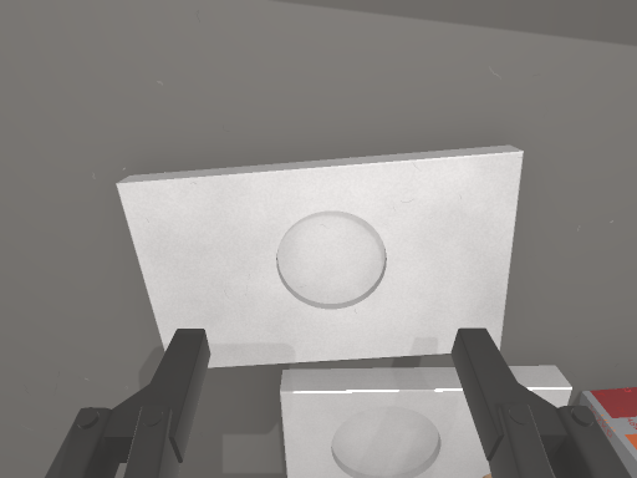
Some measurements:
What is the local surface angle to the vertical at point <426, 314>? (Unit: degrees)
around 90°
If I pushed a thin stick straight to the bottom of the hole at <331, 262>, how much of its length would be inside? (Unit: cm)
around 0.4 centimetres
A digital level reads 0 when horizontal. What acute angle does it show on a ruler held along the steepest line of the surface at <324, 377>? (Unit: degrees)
around 90°
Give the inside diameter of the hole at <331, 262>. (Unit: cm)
around 3.7 centimetres
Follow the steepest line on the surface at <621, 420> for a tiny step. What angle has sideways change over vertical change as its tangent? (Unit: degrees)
around 0°
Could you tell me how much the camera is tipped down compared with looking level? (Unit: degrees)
around 67°
